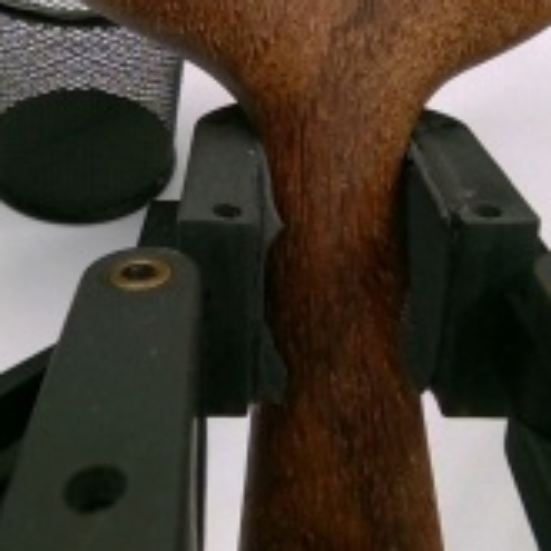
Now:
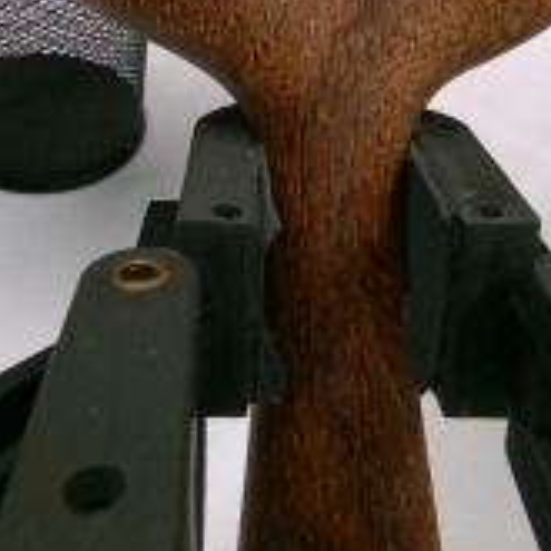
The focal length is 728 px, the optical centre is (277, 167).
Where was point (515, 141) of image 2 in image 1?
[528, 180]
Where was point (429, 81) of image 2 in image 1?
on the gripper
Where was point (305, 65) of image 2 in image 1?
moved
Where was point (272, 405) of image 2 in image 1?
on the gripper
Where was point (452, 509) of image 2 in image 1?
[457, 536]
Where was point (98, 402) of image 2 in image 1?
on the gripper
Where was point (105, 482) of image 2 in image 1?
on the gripper
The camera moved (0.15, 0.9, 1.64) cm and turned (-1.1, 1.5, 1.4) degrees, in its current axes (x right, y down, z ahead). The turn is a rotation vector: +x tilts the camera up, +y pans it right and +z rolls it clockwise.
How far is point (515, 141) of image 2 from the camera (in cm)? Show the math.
Same point in image 1: (528, 180)
Lens distortion: small
Corrected for the turn = (528, 180) rotated by (1.1, -1.5, -1.4) degrees = (507, 160)
Parallax in y = 160 - 141 = 19 px
Pixels from centre = 160 - 167 = -7 px
Depth = (focal length * move down - pixels from centre * move ahead) / parallax = (728 * 0.9 - (-7) * 1.64) / 19 = (655.2 - (-11.48)) / 19 = 666.68 / 19 = 35.1 cm
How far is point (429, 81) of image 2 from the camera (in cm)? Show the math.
Same point in image 1: it moves with the camera, so can't triangulate
Estimated depth ≈ 8.7 cm
